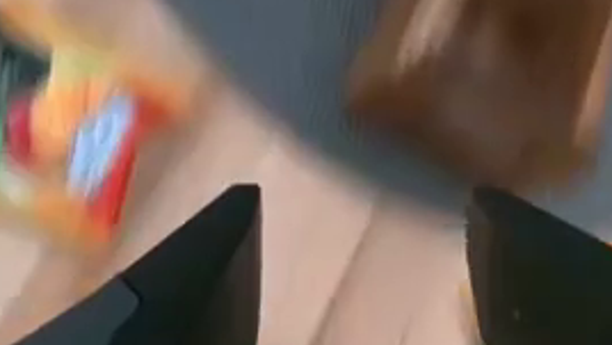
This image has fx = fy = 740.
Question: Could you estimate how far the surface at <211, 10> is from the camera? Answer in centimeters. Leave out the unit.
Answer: 27.0

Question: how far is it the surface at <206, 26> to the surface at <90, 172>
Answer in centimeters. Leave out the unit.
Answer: 6.9

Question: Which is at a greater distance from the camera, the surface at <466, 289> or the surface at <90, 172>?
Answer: surface at <466, 289>

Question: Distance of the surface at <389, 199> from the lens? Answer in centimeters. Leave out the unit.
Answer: 28.2

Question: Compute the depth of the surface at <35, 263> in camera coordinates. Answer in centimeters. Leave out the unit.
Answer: 23.6

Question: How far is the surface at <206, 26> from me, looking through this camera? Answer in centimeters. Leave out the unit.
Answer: 26.8

